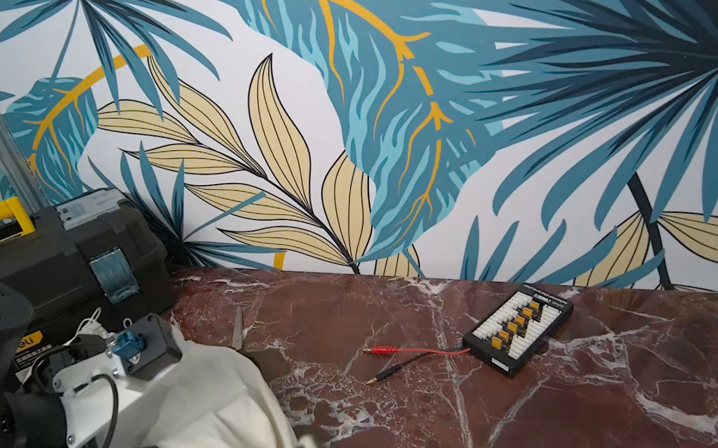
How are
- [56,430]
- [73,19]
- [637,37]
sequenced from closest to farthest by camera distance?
1. [56,430]
2. [637,37]
3. [73,19]

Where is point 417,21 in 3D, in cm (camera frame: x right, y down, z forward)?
(6.8, -23.3, 49.9)

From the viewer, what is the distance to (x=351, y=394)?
45.9 cm

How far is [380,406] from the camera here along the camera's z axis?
44.2 cm

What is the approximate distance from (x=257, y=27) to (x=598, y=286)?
0.59 m

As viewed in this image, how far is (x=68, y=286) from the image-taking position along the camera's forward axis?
1.651 feet

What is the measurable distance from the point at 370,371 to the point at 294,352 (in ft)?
0.37

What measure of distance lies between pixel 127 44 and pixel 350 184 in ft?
1.32

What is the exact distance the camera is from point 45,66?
0.61 m

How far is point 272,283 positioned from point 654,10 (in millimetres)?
601

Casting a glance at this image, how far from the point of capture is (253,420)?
39.6cm

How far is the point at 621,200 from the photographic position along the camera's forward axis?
551 mm

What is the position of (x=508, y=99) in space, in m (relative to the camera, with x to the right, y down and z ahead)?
(0.186, -0.146, 0.520)

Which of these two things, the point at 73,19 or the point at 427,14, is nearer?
the point at 427,14

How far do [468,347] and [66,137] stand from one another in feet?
2.53

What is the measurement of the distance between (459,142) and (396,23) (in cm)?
16.8

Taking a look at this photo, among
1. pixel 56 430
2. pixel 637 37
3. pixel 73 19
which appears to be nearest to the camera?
pixel 56 430

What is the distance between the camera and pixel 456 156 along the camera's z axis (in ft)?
1.85

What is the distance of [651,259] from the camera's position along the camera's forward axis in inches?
22.75

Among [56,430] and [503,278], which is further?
[503,278]

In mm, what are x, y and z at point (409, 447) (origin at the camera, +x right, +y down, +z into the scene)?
(52, 223, 398)

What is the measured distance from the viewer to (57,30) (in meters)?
0.58

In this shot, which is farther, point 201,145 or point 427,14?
point 201,145
